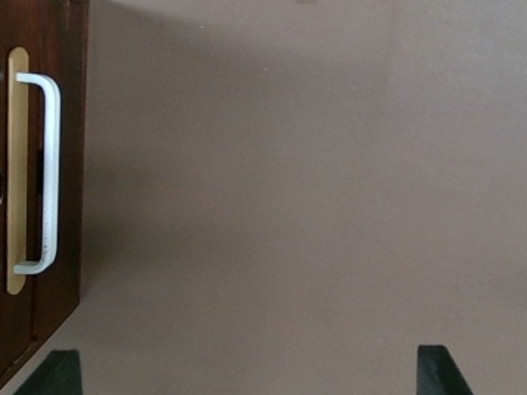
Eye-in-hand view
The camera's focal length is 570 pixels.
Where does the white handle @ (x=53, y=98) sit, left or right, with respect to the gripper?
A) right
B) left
B
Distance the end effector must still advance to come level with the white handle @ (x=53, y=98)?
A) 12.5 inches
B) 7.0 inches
A
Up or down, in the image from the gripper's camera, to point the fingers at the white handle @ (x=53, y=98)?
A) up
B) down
A
